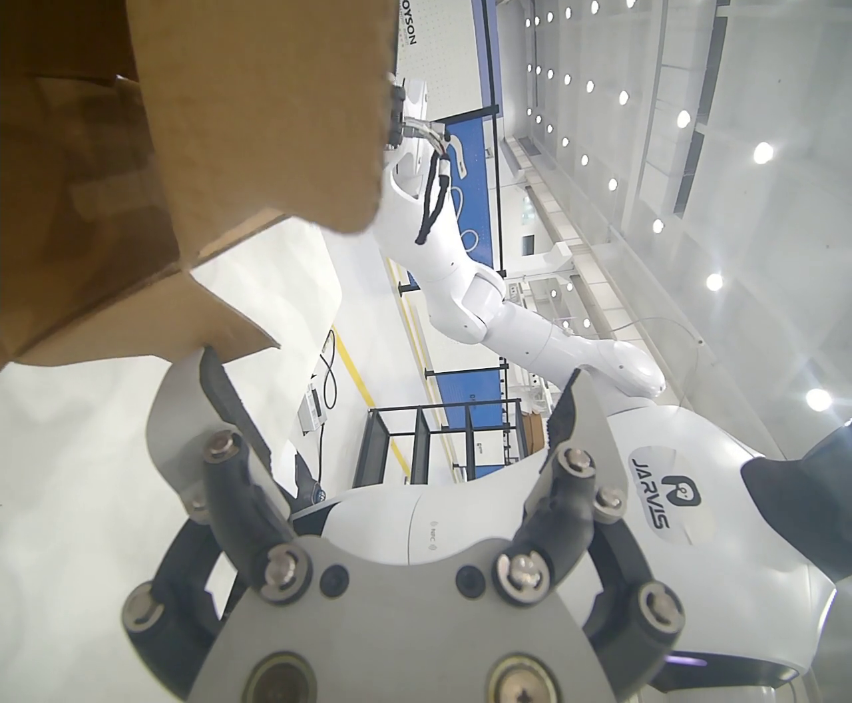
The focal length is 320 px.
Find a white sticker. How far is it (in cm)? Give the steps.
Pixel: (675, 511)
Opposite edges: (648, 447), (692, 544)
Apparent size = sqrt((692 - 648)**2 + (544 - 447)**2) = 107 px
Real size ~ 9.7 cm
Distance from the camera = focal length * real size / apparent size = 320 * 9.7 / 107 = 29.0 cm
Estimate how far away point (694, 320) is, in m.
3.875
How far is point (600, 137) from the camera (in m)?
4.878
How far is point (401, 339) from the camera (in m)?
3.439
